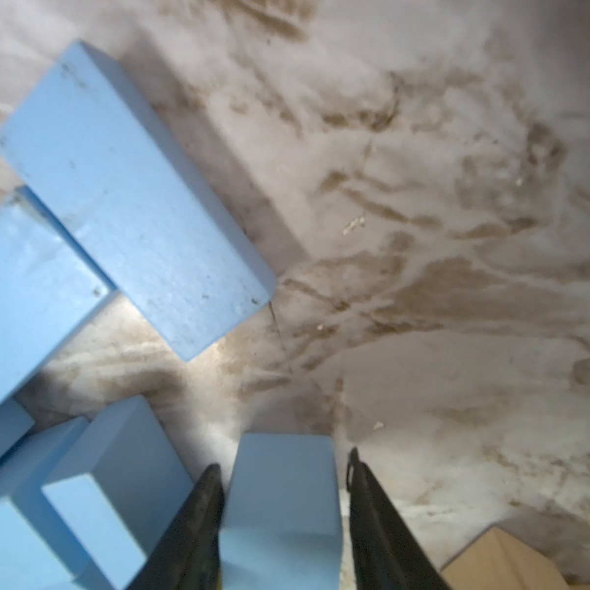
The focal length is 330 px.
For the blue block seen at (86, 142), what's the left/right correction for the gripper?
Left by 4.2 centimeters
tcp to the blue block seen at (86, 142) along the approach axis, how far
Roughly 1.0 centimeters
Measure the sideways offset of the blue cube seen at (119, 486) from the jaws.
Left by 4.3 centimeters
